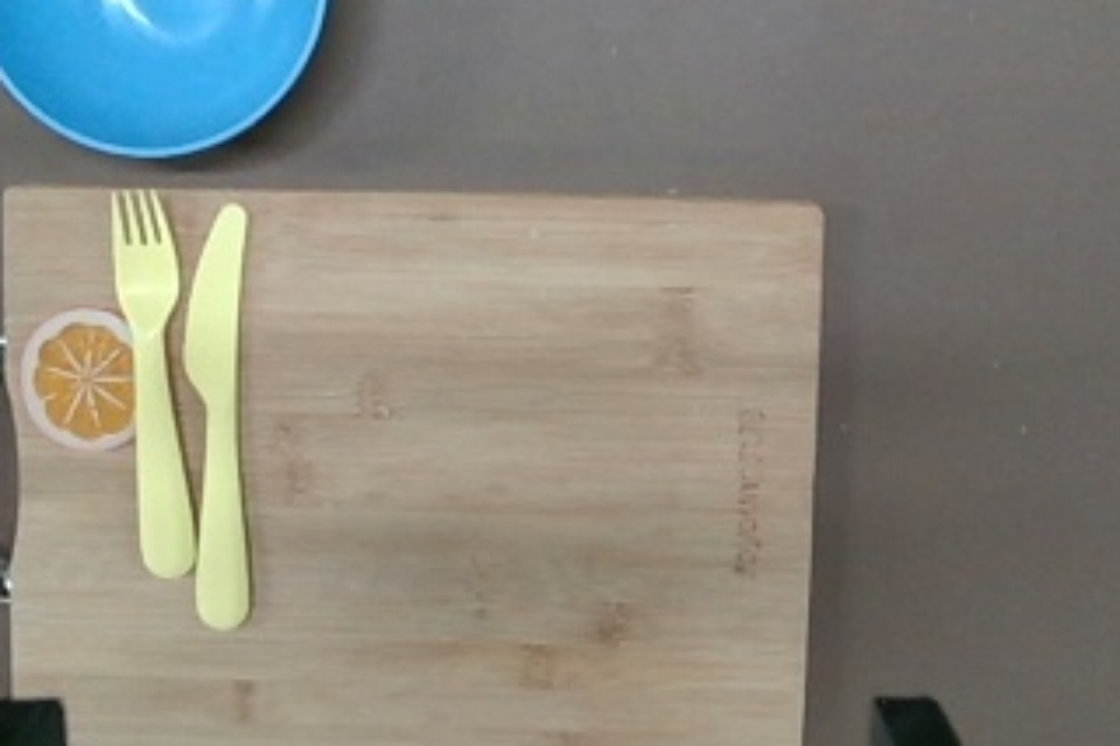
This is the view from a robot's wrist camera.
**Please say whether the wooden cutting board @ (533, 411) appears left or right of the orange @ (75, 373) in the photo.
(a) right
(b) left**
a

**Does the orange @ (75, 373) stay within the width that fits between gripper fingers opened to 0.1 metres?
(a) No
(b) Yes**
b

